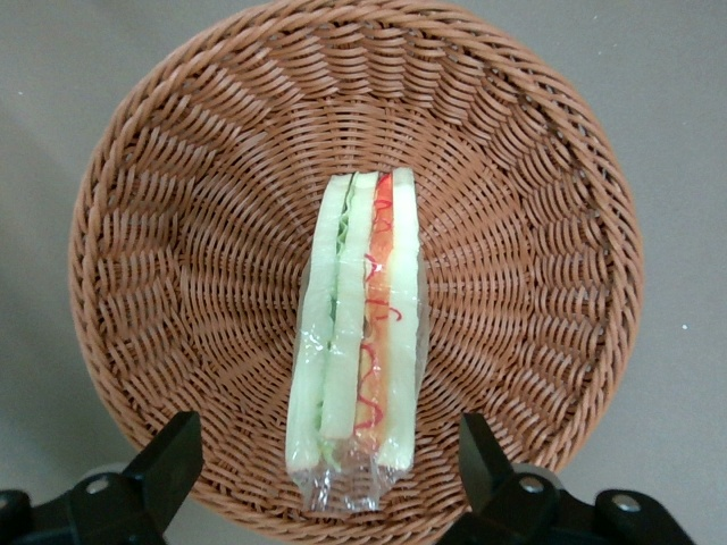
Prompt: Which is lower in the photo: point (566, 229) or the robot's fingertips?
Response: the robot's fingertips

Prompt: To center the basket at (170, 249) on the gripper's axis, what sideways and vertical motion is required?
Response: 0.105 meters left and 0.052 meters up

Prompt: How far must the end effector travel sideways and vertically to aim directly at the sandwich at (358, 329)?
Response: 0.009 meters right and 0.028 meters up

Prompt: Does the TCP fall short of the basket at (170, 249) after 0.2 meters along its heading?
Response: no

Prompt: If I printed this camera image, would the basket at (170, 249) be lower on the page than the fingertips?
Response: no

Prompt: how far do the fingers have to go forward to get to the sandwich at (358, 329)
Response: 0.021 meters

